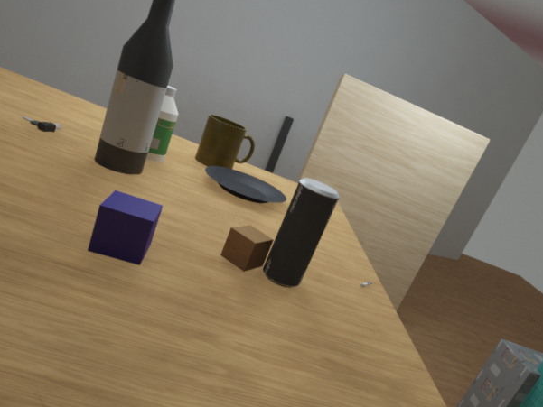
Input: Am I right that the plate at pixel (245, 185) is closer to the camera than the point at (272, 387), or not?
[1] No
[2] Yes
Output: 1
Input: Am I right that the block at pixel (125, 227) is closer to the camera than the point at (166, 98), or not?
[1] Yes
[2] No
Output: 1
Input: How much farther from the camera is the point at (505, 365) than the point at (329, 229)?
[1] 33.9 cm
[2] 153.5 cm
[3] 56.1 cm
[4] 92.8 cm
Output: 4
Input: quick q: the point at (121, 114) under 30 cm from the cam?
[1] Yes
[2] No
Output: 2
Input: What distance separates the point at (270, 241) from the plate at pixel (245, 185)?
[1] 17.3 cm
[2] 37.5 cm
Output: 2
Input: How far is the mug at pixel (222, 143) from where the picture was taken?
[1] 338.5 cm
[2] 46.6 cm
[3] 174.8 cm
[4] 90.3 cm
Output: 4
Input: I'm checking: the can at pixel (300, 232) further than 30 cm from the camera?
[1] No
[2] Yes
Output: 2
Input: Where along the depth axis is the point at (270, 241), counting from the camera?
[1] 16.0 cm
[2] 51.3 cm
[3] 34.8 cm
[4] 23.6 cm
Output: 2
